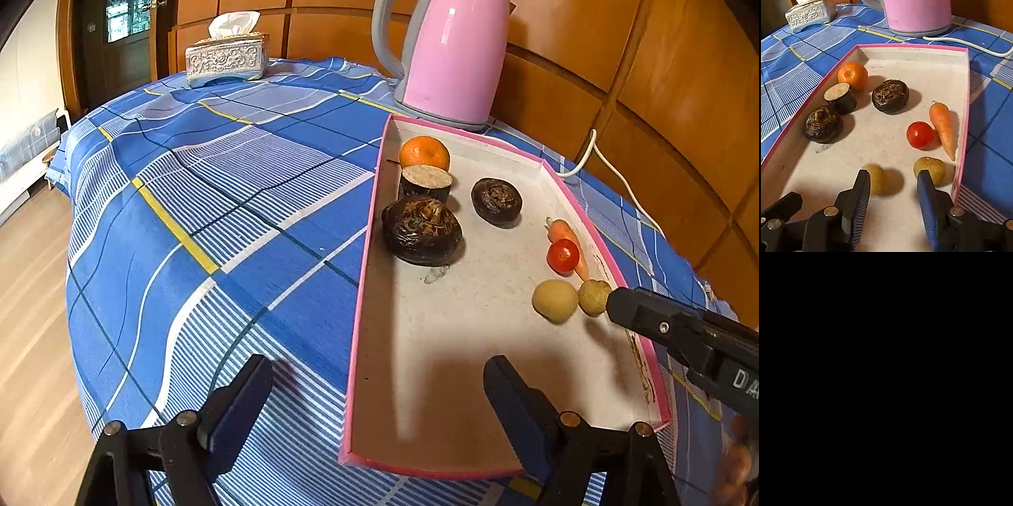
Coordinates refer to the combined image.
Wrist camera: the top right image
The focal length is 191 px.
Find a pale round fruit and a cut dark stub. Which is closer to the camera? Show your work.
Pale round fruit: at (877, 179), depth ≈ 15.3 cm
Cut dark stub: at (841, 98), depth ≈ 21.9 cm
Compare the depths: 15.3 < 21.9
Closer to the camera: pale round fruit
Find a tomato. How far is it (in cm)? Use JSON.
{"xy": [920, 134], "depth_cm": 17.3}
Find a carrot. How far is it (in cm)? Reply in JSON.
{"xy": [942, 124], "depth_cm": 18.2}
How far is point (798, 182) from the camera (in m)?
0.18
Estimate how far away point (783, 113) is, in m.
0.26
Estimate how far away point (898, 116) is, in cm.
22.0
